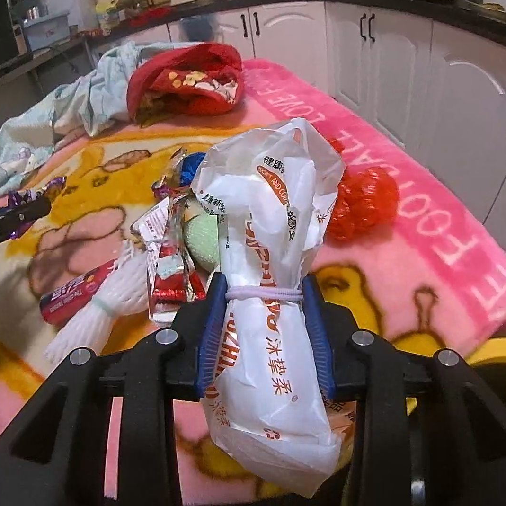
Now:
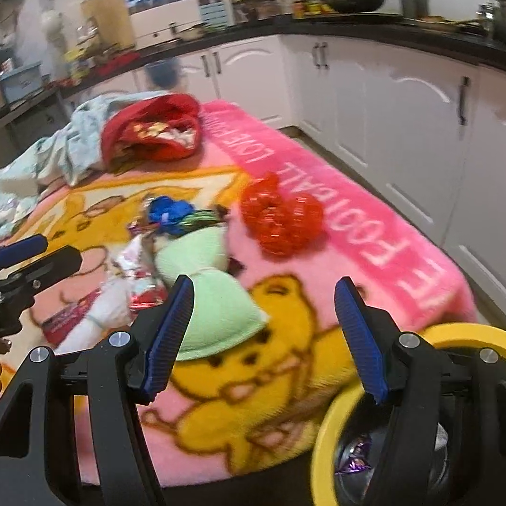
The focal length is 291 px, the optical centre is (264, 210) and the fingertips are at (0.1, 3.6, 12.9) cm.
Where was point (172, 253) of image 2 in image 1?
[206, 223]
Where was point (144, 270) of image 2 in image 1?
[172, 245]
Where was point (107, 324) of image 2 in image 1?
[118, 311]
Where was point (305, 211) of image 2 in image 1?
[377, 190]
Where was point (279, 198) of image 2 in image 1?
[346, 171]
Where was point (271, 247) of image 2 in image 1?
[333, 229]
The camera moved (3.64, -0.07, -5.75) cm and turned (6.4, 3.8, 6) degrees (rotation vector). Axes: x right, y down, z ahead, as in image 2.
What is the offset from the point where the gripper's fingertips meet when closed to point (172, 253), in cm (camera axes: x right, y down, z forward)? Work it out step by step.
Match in image 1: (206, 223)
Lens distortion: too large to triangulate
Depth ≈ 27.9 cm
Right of the camera ≈ -9.2 cm
Down from the camera ≈ 4.3 cm
From the fingertips = (right, down, depth) - fingertips = (-9.2, 4.3, 27.9) - (0.1, 3.6, 12.9) = (-9.3, 0.7, 15.0) cm
Between the fingers? no
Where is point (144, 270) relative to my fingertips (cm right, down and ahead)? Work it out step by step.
Match in image 1: (172, 245)
Lens distortion: too large to triangulate
Depth ≈ 25.1 cm
Right of the camera ≈ -11.1 cm
Down from the camera ≈ 5.6 cm
From the fingertips = (right, down, depth) - fingertips = (-11.1, 5.6, 25.1) - (0.1, 3.6, 12.9) = (-11.2, 2.0, 12.2) cm
Between the fingers? no
